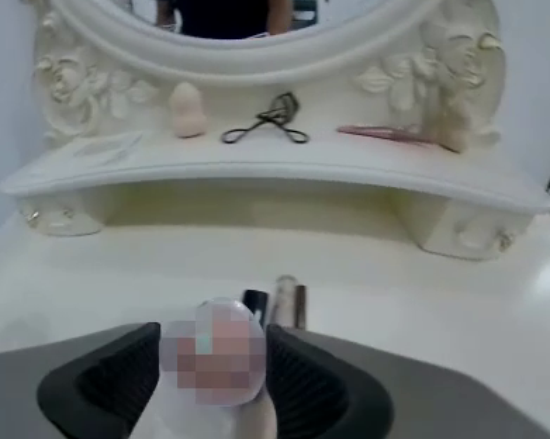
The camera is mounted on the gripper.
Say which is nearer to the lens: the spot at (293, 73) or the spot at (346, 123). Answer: The spot at (293, 73) is closer to the camera.
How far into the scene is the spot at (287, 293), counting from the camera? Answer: Around 16.9 centimeters.
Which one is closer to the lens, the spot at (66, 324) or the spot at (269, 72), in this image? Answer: The spot at (66, 324) is in front.
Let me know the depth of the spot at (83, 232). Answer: It's 20.2 centimeters away.
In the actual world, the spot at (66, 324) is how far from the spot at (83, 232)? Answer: About 13.3 centimeters.
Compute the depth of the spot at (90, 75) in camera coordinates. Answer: The depth is 18.2 centimeters.
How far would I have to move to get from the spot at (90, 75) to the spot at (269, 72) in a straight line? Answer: Around 24.0 centimeters, point to point.
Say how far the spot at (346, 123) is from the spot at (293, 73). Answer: It comes to 8.6 centimeters.
